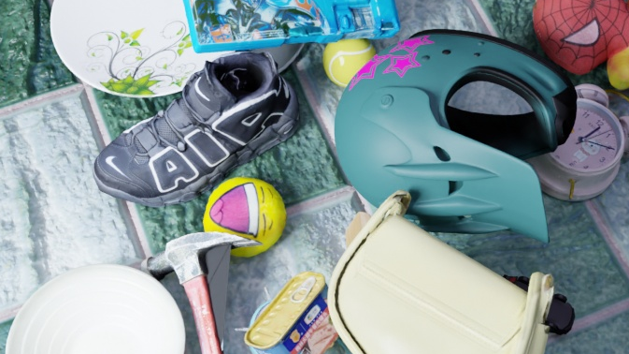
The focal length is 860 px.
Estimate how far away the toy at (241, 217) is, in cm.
96.0
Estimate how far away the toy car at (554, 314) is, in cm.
94.1
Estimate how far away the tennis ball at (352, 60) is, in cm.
103.4
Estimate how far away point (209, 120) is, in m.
0.893
